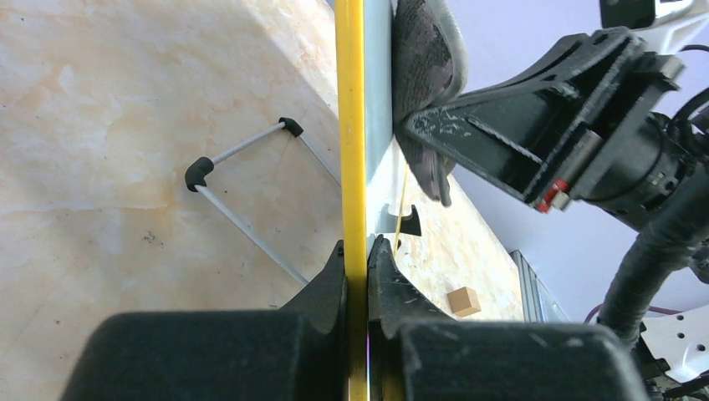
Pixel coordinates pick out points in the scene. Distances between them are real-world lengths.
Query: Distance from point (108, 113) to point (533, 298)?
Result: Roughly 73.9 centimeters in a straight line.
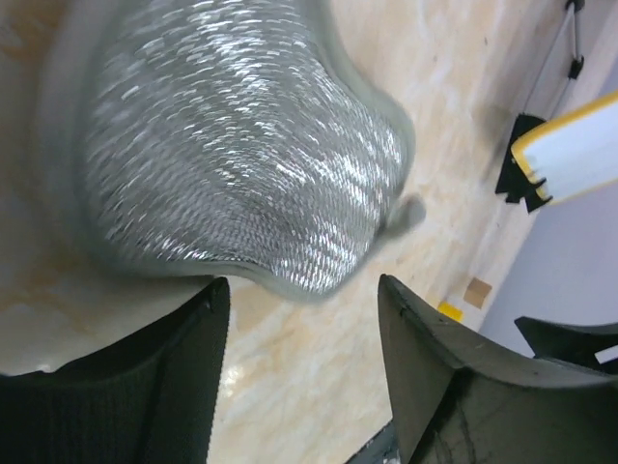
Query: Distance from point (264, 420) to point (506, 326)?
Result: Roughly 80.7 centimeters in a straight line.
